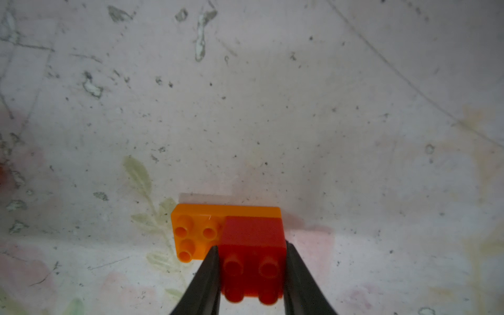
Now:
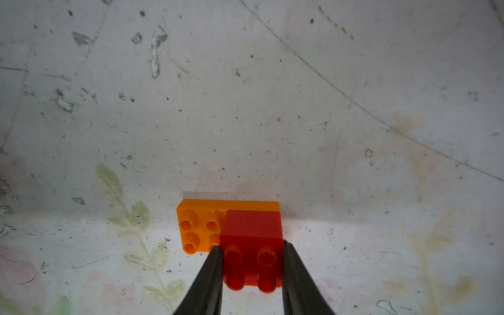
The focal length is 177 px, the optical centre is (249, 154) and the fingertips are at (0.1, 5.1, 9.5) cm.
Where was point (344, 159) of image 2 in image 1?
[402, 156]
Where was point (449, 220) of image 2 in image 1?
out of view
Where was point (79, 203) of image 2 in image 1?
[101, 199]
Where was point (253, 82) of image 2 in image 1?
[309, 67]
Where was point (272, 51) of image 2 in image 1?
[335, 32]
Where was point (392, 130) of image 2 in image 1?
[459, 124]
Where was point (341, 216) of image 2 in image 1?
[391, 217]
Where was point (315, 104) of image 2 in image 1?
[376, 94]
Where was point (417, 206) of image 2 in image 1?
[477, 208]
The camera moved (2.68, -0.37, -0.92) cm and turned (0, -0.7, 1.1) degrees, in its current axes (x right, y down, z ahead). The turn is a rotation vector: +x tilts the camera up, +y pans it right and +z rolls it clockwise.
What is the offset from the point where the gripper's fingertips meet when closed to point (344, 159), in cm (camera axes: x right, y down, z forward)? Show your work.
Match in image 1: (402, 156)
Lens distortion: small
Without the rotation = (402, 156) rotated by (0, 0.7, -1.1) degrees = (406, 153)
Parallax in x = 406 − 344 = 62 px
Pixels from centre = 406 − 249 = 157 px
Depth = (focal length × move right − pixels from centre × move ahead) ÷ parallax = (177 × 2.68 − 157 × (-0.92)) ÷ 62 = (474.36 − (-144.44)) ÷ 62 = 618.8 ÷ 62 = 10.0 cm
Right of the camera = (x − centre x) × depth ÷ focal length = (344 − 249) × 10.0 ÷ 177 = 5.4 cm
Down from the camera = (y − centre y) × depth ÷ focal length = (159 − 154) × 10.0 ÷ 177 = 0.3 cm
Offset = (right, down, depth) − fingertips = (5.4, 0.3, 10.0) − (0.1, 5.1, 9.5) = (5.3, -4.8, 0.5) cm
Would the fingertips close on that exact spot? no
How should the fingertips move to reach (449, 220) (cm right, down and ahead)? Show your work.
Match in image 1: out of view, so can't triangulate
Estimated depth ≈ 10.5 cm
Right of the camera ≈ 11.9 cm
Down from the camera ≈ 3.7 cm
Offset = (right, down, depth) − fingertips = (11.9, 3.7, 10.5) − (0.1, 5.1, 9.5) = (11.8, -1.4, 1.0) cm
Would the fingertips close on that exact spot? no
